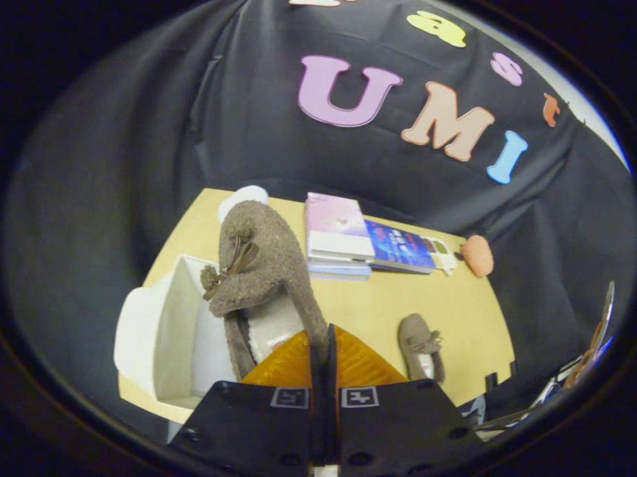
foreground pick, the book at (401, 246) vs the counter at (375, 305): The counter
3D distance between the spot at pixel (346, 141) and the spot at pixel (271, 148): 26.6 centimeters
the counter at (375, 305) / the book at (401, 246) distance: 24.4 centimeters
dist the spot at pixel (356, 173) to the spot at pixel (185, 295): 72.3 centimeters
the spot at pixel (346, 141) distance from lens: 69.2 centimeters
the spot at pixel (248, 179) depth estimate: 79.4 centimeters
